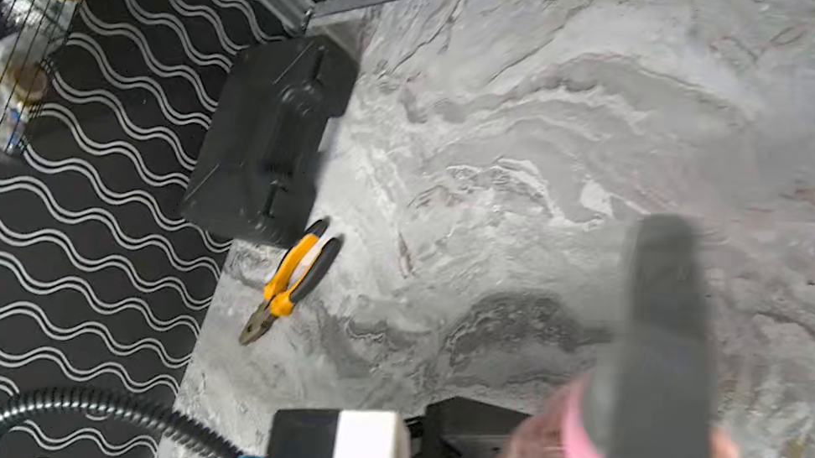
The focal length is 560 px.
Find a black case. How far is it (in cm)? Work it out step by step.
Location: (288, 87)
Opposite edges: (236, 237), (303, 37)
Size in pixels = √((303 - 236)² + (237 - 37)²) = 211 px
Actual size ≈ 23.7 cm
Depth = focal length × actual size / size in pixels = 560 × 23.7 / 211 = 62.9 cm
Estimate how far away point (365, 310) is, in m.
0.58
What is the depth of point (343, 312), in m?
0.59
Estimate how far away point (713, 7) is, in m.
0.44
